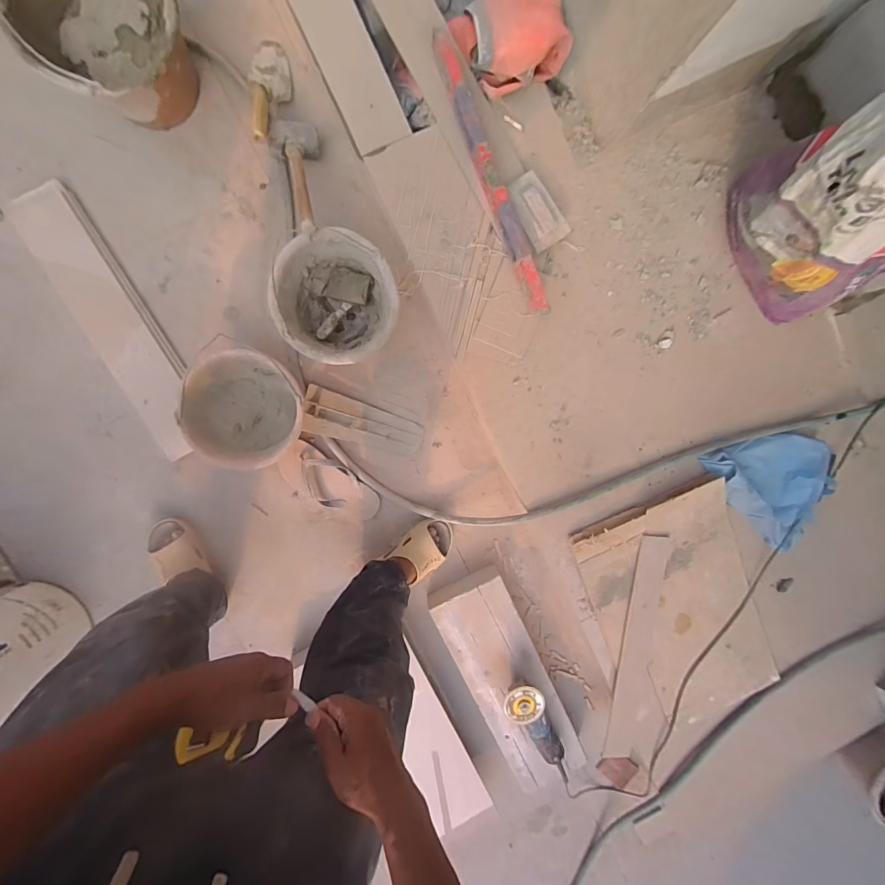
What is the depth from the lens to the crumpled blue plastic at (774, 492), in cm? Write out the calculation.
Edges: (703, 454), (792, 546)
Actual size across the view ≈ 32.4 cm
Apparent size = sqrt((792 - 703)^2 + (546 - 454)^2) = 128 px
Focal length ≈ 410 px
Distance from the camera = focal length * actual size / apparent size = 410 * 32.4 / 128 = 103.8 cm
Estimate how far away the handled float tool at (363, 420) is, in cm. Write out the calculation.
Edges: (303, 406), (424, 440)
Actual size across the view ≈ 30.3 cm
Apparent size = sqrt((424 - 303)^2 + (440 - 406)^2) = 126 px
Distance from the camera = focal length * actual size / apparent size = 410 * 30.3 / 126 = 98.6 cm
